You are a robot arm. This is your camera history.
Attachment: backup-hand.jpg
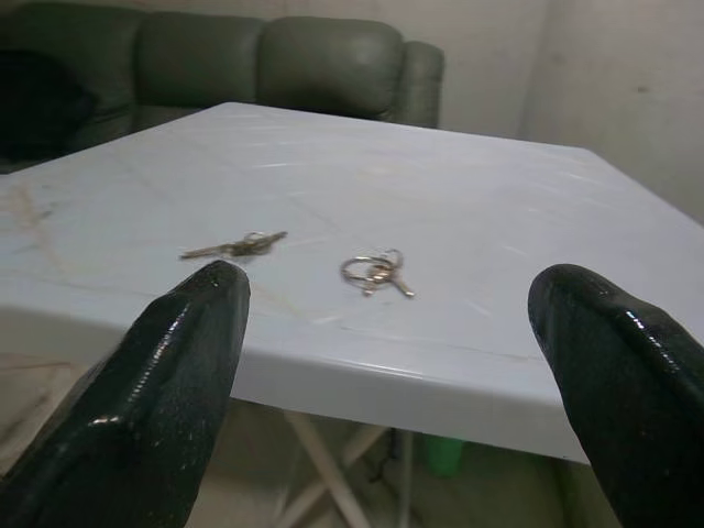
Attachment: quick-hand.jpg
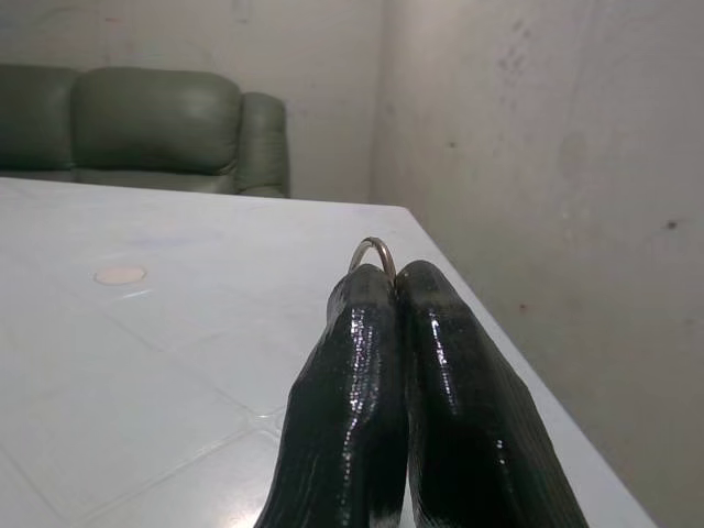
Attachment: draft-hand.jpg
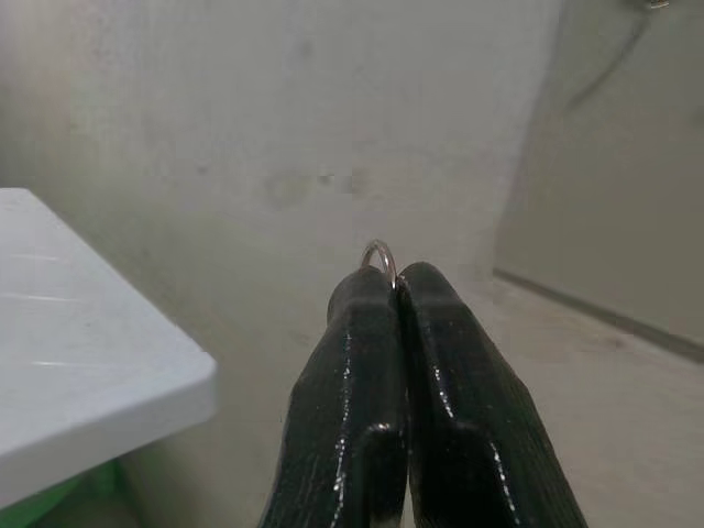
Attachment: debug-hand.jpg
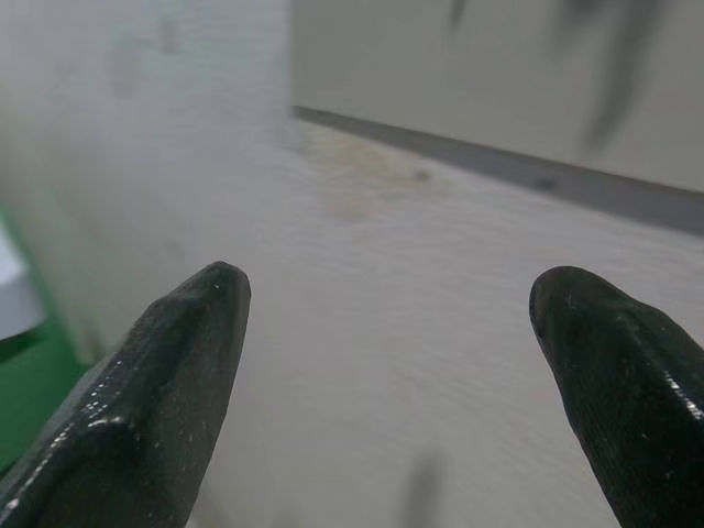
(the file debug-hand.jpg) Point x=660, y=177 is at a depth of 13.5 cm.
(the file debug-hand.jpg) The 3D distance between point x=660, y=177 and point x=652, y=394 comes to 9.9 cm.
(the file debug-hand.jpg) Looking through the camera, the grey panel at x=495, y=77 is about 16.0 cm away.
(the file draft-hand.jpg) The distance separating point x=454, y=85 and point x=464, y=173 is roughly 6.2 cm.
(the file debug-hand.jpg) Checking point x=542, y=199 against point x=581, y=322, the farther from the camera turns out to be point x=542, y=199.
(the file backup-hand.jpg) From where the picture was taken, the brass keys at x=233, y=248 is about 36.1 cm away.
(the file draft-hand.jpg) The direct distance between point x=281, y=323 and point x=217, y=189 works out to 19.1 cm.
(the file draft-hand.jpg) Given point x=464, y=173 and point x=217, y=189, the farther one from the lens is point x=217, y=189.
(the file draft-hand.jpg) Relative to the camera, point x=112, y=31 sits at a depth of 75.9 cm.
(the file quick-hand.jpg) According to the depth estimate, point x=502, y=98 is 73.0 cm from the camera.
